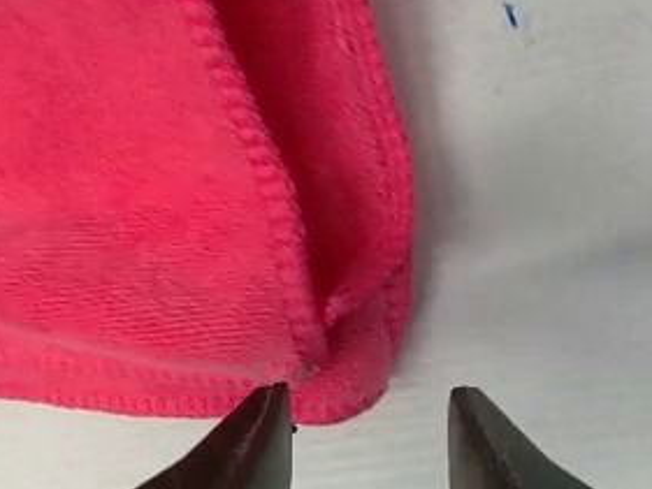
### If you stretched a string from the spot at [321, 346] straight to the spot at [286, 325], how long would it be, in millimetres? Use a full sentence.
Measured in 3D, the distance from the spot at [321, 346] to the spot at [286, 325] is 8 millimetres.

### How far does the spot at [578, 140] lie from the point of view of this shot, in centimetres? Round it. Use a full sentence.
The distance from the camera to the spot at [578, 140] is 16 centimetres.

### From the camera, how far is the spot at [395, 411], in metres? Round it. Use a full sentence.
In camera coordinates, the spot at [395, 411] has a depth of 0.20 metres.

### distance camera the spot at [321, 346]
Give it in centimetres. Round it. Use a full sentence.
The spot at [321, 346] appears at a camera distance of 17 centimetres.

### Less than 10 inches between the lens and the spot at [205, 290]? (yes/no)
yes

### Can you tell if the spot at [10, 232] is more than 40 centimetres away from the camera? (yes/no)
no

